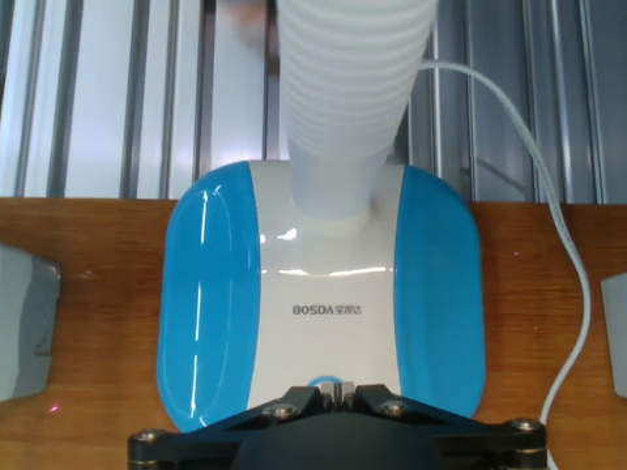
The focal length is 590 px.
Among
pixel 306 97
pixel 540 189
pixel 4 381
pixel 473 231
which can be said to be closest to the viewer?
pixel 306 97

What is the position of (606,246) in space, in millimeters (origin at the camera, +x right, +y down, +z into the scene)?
(175, 7, 345)

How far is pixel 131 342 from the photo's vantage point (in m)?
0.33

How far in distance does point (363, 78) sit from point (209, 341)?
7.39 inches

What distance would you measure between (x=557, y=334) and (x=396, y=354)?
0.342 feet

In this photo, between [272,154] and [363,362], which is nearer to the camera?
[363,362]

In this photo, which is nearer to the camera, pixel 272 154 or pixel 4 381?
pixel 4 381

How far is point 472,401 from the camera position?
11.90 inches

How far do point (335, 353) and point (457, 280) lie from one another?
7.6 cm

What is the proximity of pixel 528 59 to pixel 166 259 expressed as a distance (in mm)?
254

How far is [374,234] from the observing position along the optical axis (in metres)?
0.31

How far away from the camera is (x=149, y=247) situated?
33.7 cm

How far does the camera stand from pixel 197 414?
294 mm

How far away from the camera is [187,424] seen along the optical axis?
0.29 meters

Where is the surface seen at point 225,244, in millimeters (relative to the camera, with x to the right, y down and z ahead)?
(-45, 5, 306)

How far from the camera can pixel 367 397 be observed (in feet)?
0.48

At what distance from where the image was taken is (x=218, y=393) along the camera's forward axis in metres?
0.29

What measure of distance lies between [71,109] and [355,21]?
27.5cm

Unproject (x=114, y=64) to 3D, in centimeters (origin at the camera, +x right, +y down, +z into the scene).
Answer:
(-11.9, -10.2, 36.2)

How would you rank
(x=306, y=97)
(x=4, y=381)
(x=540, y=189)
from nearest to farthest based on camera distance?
1. (x=306, y=97)
2. (x=4, y=381)
3. (x=540, y=189)

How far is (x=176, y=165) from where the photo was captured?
351 mm

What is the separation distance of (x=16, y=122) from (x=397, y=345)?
0.827 ft
